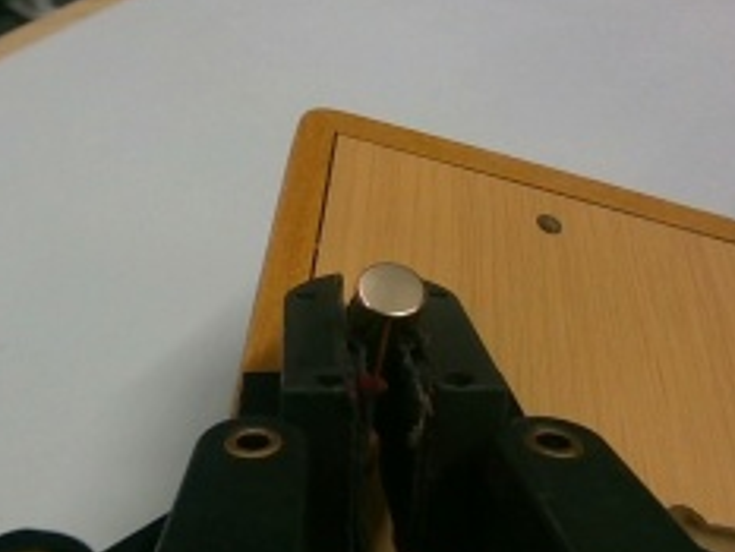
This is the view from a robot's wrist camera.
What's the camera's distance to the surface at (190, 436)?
~19.7 cm

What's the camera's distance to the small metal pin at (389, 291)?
~8.7 cm

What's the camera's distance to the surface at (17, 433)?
~19.4 cm

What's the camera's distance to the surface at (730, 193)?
~27.8 cm

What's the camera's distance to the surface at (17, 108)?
~31.1 cm

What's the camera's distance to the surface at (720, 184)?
~28.2 cm

